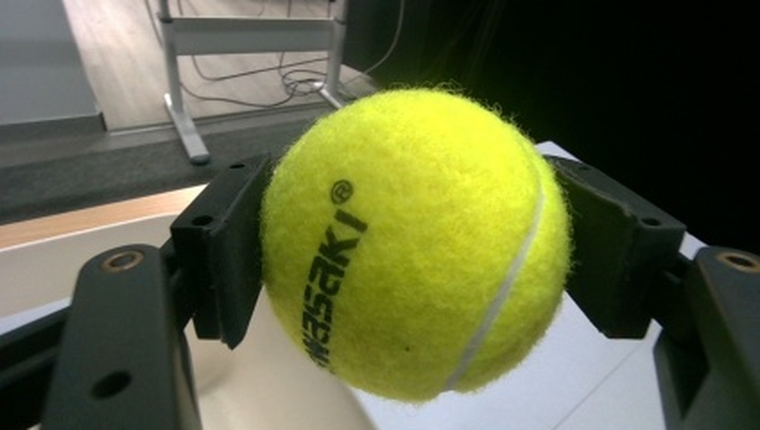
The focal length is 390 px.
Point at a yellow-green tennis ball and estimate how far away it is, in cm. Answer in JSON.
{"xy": [414, 237], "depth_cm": 6.9}
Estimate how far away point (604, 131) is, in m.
1.250
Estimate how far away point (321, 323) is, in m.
0.079
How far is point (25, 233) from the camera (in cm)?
35.6
